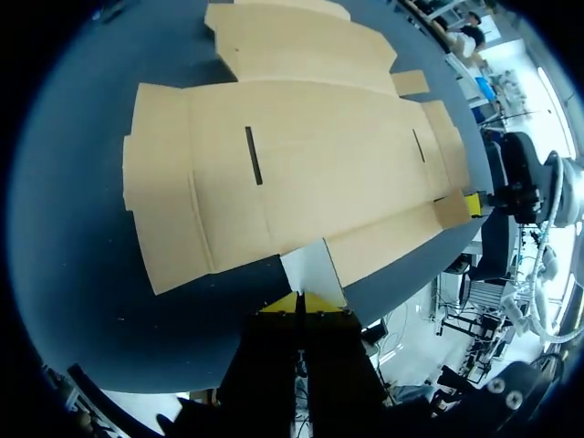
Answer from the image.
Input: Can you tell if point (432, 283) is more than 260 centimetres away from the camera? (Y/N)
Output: N.
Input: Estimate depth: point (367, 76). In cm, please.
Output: Roughly 16.3 centimetres from the viewpoint.
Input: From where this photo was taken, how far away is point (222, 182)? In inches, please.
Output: Its depth is about 4.5 inches.
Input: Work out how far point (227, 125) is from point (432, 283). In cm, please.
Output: Just about 183.8 centimetres.
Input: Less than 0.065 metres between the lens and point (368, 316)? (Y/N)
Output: N.
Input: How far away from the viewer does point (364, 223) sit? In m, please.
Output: That's 0.154 metres.
